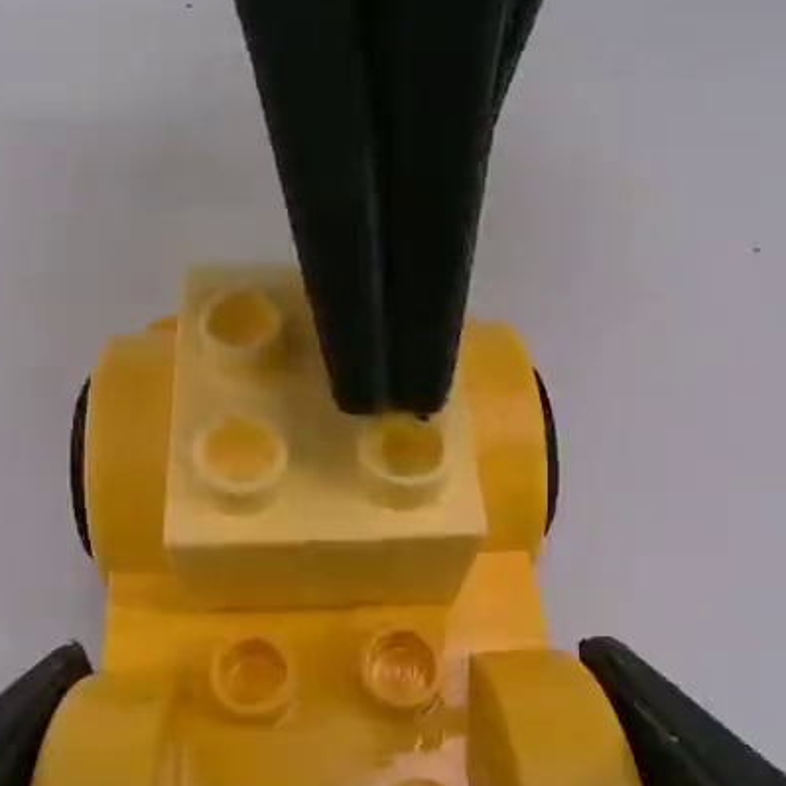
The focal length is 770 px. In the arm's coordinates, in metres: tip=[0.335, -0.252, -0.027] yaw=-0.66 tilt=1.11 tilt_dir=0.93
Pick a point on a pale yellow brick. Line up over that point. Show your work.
Pale yellow brick: at (331, 564)
Spot straight below the gripper: (339, 684)
Error right in the picture ≈ 0.001 m
Error up in the picture ≈ 0.006 m
Picture right, in the arm's axes = (cos(yaw), sin(yaw)) = (cos(-0.66), sin(-0.66)) = (0.790, -0.613)
Picture up, in the arm's axes = (-sin(yaw), cos(yaw)) = (0.613, 0.790)
Move = error right * picture right + error up * picture up = 0.001 * (0.790, -0.613) + 0.006 * (0.613, 0.790) = (0.004, 0.004) m
New position = tip + move = (0.335, -0.252) + (0.004, 0.004) = (0.339, -0.248) m
Length of the move = sqrt(0.004^2 + 0.004^2) = 0.006 m
Lined up to begin with (within 0.02 m)? 0.006 < 0.02, so yes
